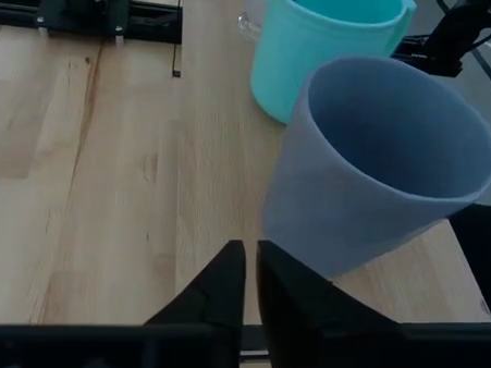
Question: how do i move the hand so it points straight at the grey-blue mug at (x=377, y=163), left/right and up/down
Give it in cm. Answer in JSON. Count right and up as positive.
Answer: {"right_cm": 7.6, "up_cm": 0.7}

